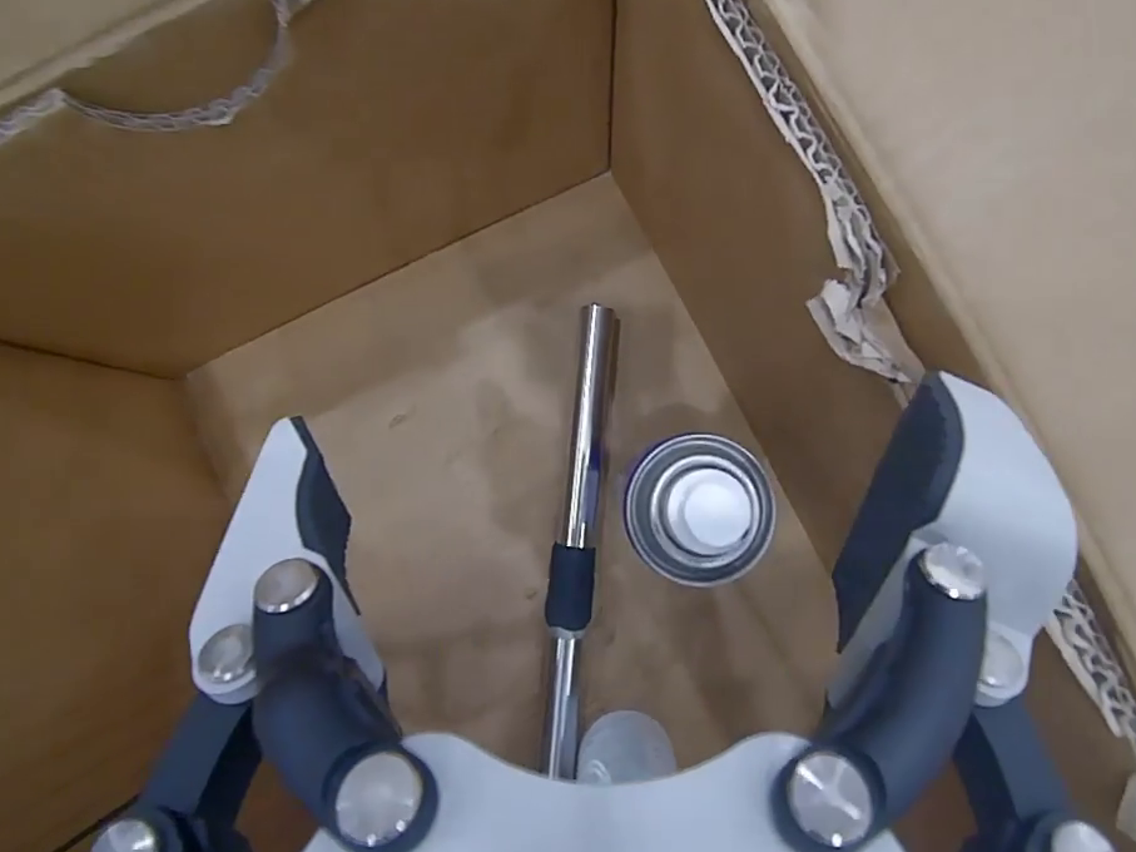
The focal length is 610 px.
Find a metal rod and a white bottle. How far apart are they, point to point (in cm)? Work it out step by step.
Metal rod: at (581, 449), depth ≈ 24.9 cm
White bottle: at (625, 746), depth ≈ 23.4 cm
Difference in the image plane ≈ 11.3 cm
Depth difference = 24.9 - 23.4 = 1.5 cm
Distance = √(difference in the image plane² + depth difference²) = √(11.3² + 1.5²) = 11.4 cm
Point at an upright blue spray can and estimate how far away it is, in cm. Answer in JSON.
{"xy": [702, 506], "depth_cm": 16.6}
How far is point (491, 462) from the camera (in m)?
0.262
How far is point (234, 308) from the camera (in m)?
0.232
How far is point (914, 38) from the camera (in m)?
0.119
